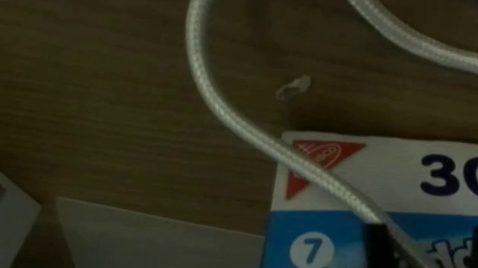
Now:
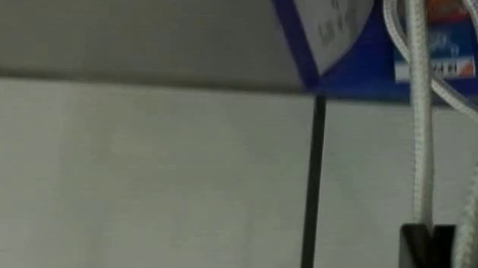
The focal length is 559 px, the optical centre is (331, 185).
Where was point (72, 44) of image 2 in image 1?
out of view
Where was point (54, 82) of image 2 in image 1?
out of view
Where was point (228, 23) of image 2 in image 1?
out of view
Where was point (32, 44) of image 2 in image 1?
out of view
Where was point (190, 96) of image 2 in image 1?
out of view
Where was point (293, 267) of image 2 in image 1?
out of view
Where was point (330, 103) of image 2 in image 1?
out of view
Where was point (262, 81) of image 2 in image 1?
out of view
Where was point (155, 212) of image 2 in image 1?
out of view
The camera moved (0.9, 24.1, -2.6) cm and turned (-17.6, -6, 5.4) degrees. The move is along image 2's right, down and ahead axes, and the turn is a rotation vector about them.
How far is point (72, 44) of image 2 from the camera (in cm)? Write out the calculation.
In image 1: out of view, so can't triangulate
Estimated depth ≈ 33.6 cm
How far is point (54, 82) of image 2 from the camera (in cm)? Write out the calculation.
In image 1: out of view, so can't triangulate
Estimated depth ≈ 32.6 cm
